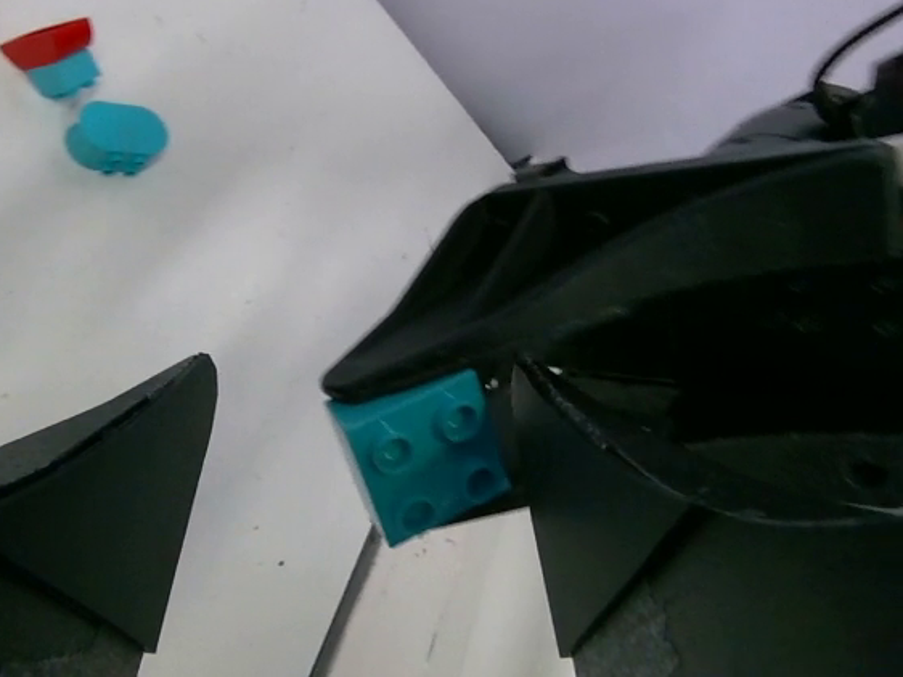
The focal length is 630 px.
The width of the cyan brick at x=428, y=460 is 32 millimetres.
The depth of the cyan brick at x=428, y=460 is 138 millimetres.
